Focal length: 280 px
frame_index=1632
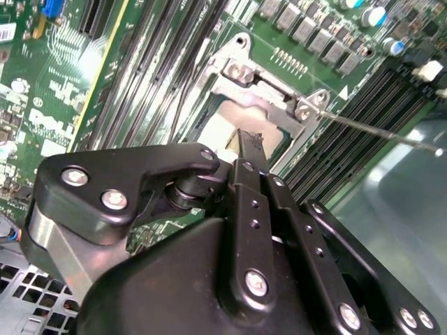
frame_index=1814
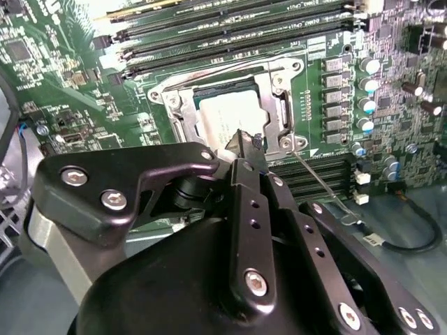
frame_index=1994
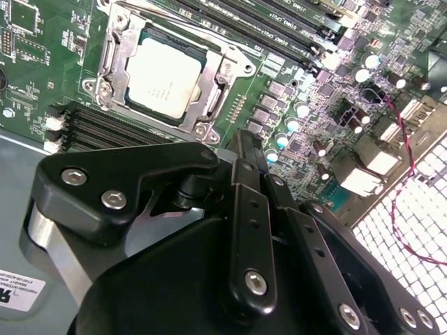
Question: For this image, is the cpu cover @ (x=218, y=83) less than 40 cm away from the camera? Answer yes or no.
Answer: yes

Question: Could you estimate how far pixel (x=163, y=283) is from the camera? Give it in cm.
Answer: The camera depth at pixel (x=163, y=283) is 6.2 cm.

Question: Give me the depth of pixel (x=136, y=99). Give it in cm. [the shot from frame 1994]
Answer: The camera sees pixel (x=136, y=99) at a depth of 18.5 cm.

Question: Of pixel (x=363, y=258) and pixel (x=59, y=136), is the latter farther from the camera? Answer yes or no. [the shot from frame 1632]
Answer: yes

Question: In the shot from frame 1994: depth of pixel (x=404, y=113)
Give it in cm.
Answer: Looking through the camera, pixel (x=404, y=113) is about 17.4 cm away.

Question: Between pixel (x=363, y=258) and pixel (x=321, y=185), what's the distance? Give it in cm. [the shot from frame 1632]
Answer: Measured point to point, pixel (x=363, y=258) and pixel (x=321, y=185) are 9.4 cm apart.

